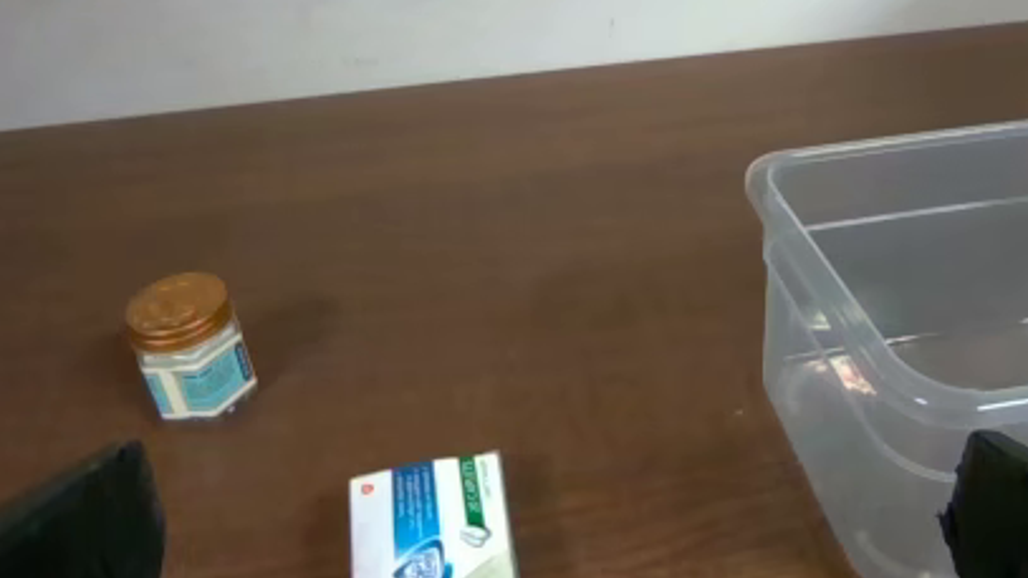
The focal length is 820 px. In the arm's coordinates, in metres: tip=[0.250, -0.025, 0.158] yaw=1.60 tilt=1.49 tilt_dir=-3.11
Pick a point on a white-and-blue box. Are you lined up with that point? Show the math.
White-and-blue box: at (428, 541)
Spot straight below the gripper: below the picture
Offset right in the picture: about -0.047 m
Offset up in the picture: about 0.094 m
Picture right, in the arm's axes = (cos(yaw), sin(yaw)) = (cos(1.60), sin(1.60)) = (-0.029, 1.000)
Picture up, in the arm's axes = (-sin(yaw), cos(yaw)) = (-1.000, -0.029)
Move = offset right * picture right + offset up * picture up = -0.047 * (-0.029, 1.000) + 0.094 * (-1.000, -0.029) = (-0.093, -0.050) m
New position = tip + move = (0.250, -0.025) + (-0.093, -0.050) = (0.157, -0.075) m
Distance to move = sqrt((-0.093)^2 + (-0.050)^2) = 0.106 m
Lined up (within 0.02 m)? 0.106 >= 0.02, so no
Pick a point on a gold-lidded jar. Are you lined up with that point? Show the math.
Gold-lidded jar: at (188, 349)
Spot straight below the gripper: below the picture
Offset right in the picture: about -0.149 m
Offset up in the picture: about 0.170 m
Picture right, in the arm's axes = (cos(yaw), sin(yaw)) = (cos(1.60), sin(1.60)) = (-0.029, 1.000)
Picture up, in the arm's axes = (-sin(yaw), cos(yaw)) = (-1.000, -0.029)
Move = offset right * picture right + offset up * picture up = -0.149 * (-0.029, 1.000) + 0.170 * (-1.000, -0.029) = (-0.166, -0.154) m
New position = tip + move = (0.250, -0.025) + (-0.166, -0.154) = (0.084, -0.179) m
Distance to move = sqrt((-0.166)^2 + (-0.154)^2) = 0.226 m
Lined up (within 0.02 m)? 0.226 >= 0.02, so no
